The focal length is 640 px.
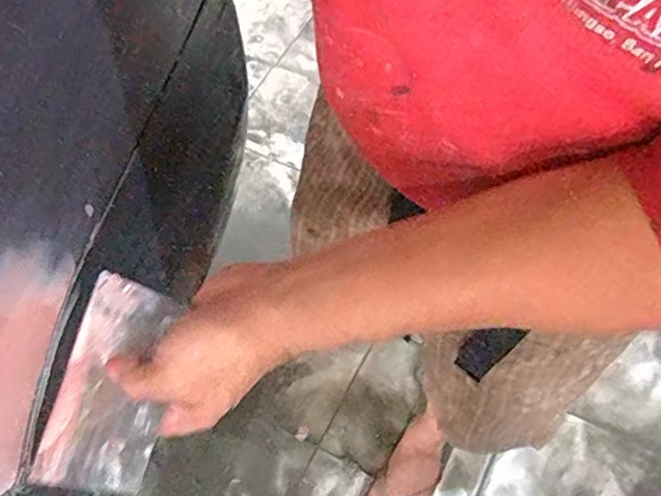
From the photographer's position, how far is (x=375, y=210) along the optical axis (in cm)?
63.5

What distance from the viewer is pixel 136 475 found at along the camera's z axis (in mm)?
353

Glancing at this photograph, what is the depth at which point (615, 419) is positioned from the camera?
133.3cm

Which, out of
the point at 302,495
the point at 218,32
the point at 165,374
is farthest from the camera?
the point at 302,495

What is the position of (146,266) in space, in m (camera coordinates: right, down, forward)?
(-0.168, 0.017, 0.566)

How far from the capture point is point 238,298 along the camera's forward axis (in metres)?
0.35

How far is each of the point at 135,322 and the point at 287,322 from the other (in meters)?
0.12

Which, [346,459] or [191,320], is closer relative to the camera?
[191,320]

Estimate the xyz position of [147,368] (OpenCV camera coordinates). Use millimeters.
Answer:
(-104, 69, 348)

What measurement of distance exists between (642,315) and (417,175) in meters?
0.15

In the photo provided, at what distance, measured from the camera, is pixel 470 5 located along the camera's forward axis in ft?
0.97

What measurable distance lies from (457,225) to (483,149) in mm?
53

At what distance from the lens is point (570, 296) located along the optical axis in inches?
12.60

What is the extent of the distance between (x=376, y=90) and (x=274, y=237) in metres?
1.27

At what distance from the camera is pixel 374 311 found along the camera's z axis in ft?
1.11

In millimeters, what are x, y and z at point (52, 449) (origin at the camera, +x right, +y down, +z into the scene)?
(-184, 134, 395)

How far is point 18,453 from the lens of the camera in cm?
42.1

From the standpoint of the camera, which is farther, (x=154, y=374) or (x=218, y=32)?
(x=218, y=32)

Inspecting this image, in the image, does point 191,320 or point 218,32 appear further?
point 218,32

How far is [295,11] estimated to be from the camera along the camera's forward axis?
2.10 meters

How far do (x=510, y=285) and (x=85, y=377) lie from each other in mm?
275

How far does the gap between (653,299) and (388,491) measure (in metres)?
0.99

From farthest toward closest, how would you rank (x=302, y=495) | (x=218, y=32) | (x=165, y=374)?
(x=302, y=495) → (x=218, y=32) → (x=165, y=374)
